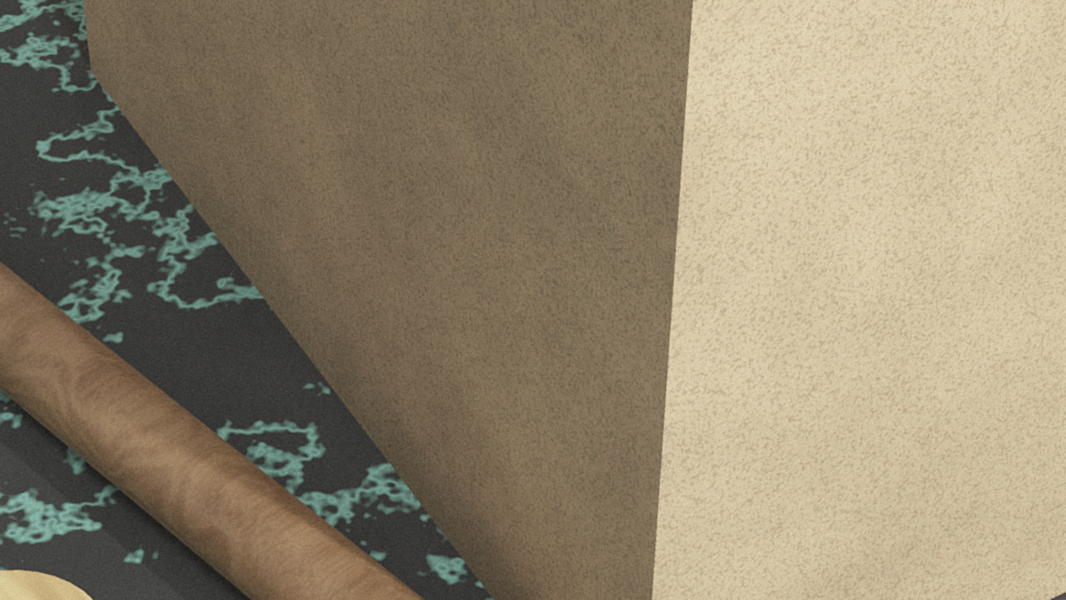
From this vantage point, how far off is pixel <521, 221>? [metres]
0.561 m
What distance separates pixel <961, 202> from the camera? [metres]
0.540 m
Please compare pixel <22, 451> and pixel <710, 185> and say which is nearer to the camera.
pixel <710, 185>
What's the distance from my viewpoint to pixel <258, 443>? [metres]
0.687 m
